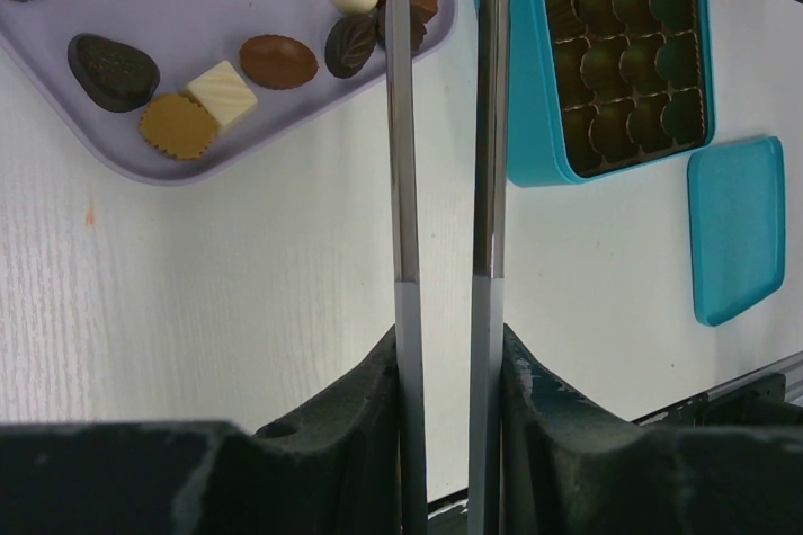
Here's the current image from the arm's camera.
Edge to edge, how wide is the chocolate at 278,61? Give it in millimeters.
Approx. 25 millimeters
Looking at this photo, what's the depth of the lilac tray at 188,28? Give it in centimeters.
Approx. 23.0 centimeters
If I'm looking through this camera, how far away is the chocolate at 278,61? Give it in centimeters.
Approx. 23.7 centimeters
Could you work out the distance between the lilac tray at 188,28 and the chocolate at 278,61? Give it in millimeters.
Approx. 43 millimeters
